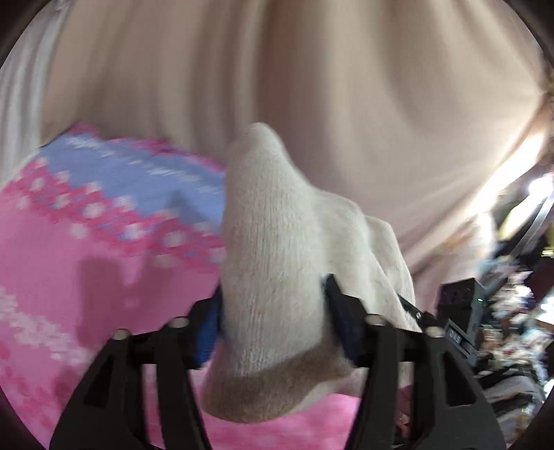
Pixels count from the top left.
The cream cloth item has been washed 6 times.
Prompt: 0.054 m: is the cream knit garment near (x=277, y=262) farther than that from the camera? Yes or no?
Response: yes

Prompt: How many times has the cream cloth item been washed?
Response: It has been washed 6 times.

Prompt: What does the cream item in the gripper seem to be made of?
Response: It seems to be made of soft fabric.

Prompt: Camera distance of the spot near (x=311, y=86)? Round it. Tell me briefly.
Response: 0.41 m or so.

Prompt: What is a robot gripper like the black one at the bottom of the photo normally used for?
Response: Grasping and holding objects

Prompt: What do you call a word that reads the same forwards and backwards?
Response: A palindrome

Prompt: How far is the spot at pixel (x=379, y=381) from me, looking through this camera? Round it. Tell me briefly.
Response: Roughly 0.05 m from the viewpoint.

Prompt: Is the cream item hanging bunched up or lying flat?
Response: Hanging bunched up

